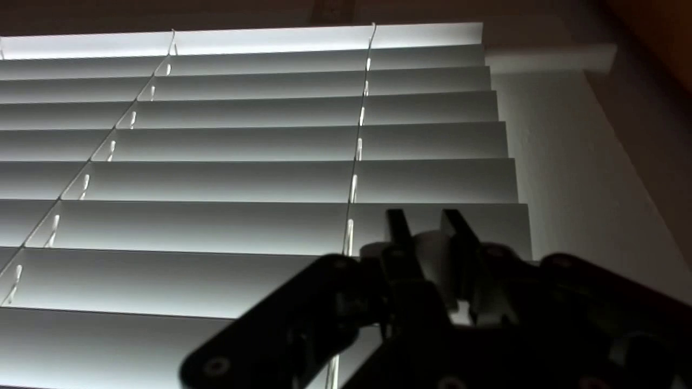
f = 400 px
Distance of the white tassel seen at (x=432, y=254) from camera < 30 centimeters?
A) Yes
B) No
=> A)
How far back from the lens is the surface at (x=486, y=313)?
A) 11.6 centimeters
B) 7.6 centimeters
=> A)
Work out how far the surface at (x=486, y=313) is from the white tassel seen at (x=432, y=254).
A) 3.9 centimeters
B) 2.3 centimeters
=> A)
From this vantage point, how far off is the surface at (x=405, y=224)?
A) 36.4 centimeters
B) 15.3 centimeters
C) 23.6 centimeters
=> B)
Is the camera more than 7 centimeters away from the surface at (x=498, y=300)?
A) No
B) Yes
=> B)
camera to the surface at (x=344, y=266) distance pls
A) 26.2 centimeters
B) 11.9 centimeters
=> B)
